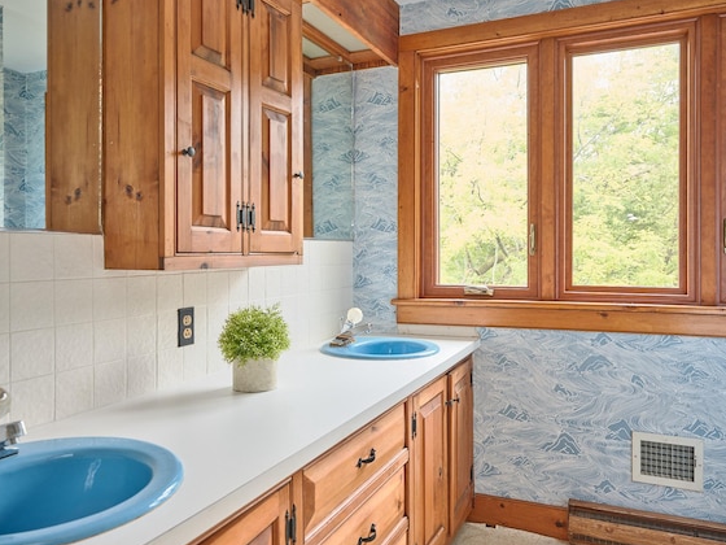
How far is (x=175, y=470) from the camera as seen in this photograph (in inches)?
41.5

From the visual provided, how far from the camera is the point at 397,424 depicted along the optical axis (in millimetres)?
1843

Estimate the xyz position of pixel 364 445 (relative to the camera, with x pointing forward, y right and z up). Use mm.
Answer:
(1595, 5, -468)

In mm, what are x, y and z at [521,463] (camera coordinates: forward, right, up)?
(2741, 738, -889)

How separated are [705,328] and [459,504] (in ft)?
4.13

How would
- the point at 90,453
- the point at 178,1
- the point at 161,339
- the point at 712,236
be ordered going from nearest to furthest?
the point at 90,453, the point at 178,1, the point at 161,339, the point at 712,236

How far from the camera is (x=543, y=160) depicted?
273cm

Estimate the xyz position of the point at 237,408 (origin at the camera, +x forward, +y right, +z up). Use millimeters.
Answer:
(1542, -327, -354)

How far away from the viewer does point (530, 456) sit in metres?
2.72

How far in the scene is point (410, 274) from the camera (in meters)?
2.95

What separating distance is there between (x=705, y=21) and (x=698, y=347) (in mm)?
1336

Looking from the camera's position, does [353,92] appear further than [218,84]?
Yes

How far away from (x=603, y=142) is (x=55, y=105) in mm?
2176

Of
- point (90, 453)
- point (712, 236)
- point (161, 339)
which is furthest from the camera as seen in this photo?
point (712, 236)

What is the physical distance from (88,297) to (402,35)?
2086 millimetres

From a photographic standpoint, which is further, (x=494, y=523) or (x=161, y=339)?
(x=494, y=523)

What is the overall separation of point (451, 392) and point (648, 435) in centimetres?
89

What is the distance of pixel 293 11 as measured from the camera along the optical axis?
79.1 inches

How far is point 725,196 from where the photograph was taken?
245cm

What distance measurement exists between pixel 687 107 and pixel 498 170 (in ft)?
2.68

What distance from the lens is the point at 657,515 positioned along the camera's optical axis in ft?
8.22

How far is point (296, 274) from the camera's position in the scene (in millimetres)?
2525

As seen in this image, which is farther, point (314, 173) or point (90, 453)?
point (314, 173)
